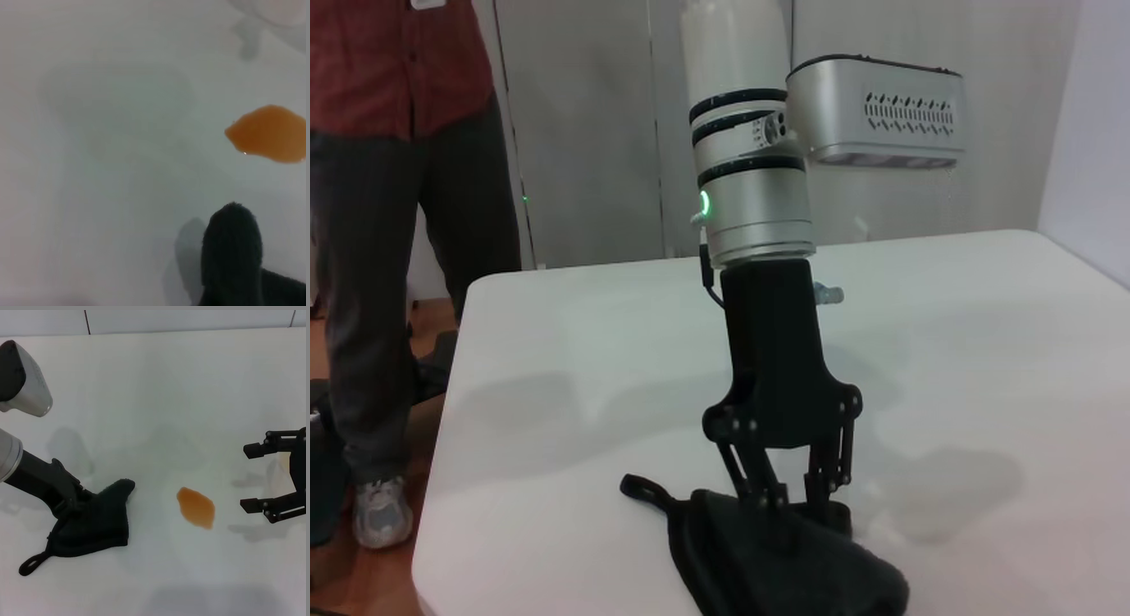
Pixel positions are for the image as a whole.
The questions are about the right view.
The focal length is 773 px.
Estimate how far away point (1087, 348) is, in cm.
60.8
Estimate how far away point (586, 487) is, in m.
0.463
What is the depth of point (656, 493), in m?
0.450
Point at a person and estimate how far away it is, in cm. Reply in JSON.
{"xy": [399, 194], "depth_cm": 113.0}
